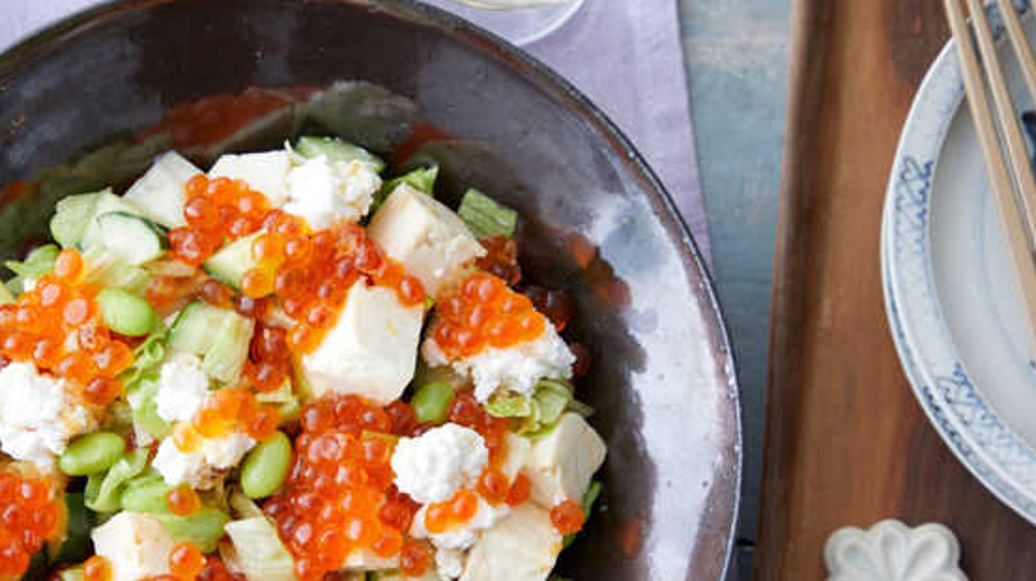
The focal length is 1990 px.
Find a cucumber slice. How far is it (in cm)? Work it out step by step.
Pixel: (337, 150)
Endpoints: (296, 141), (382, 161)
Size in the image = √((382 - 296)² + (161 - 141)²) = 88 px
Real size ≈ 2.4 cm
Depth = focal length × real size / size in the image = 1990 × 2.4 / 88 = 54.3 cm
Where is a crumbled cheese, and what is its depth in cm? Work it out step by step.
Pixel: (509, 363)
Endpoints: (429, 363), (575, 359)
Size in the image = √((575 - 429)² + (363 - 359)²) = 146 px
Real size ≈ 3.7 cm
Depth = focal length × real size / size in the image = 1990 × 3.7 / 146 = 50.4 cm
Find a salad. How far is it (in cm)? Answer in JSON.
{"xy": [268, 462], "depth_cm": 50.4}
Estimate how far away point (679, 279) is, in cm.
50.7
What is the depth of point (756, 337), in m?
0.563
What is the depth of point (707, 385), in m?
0.505
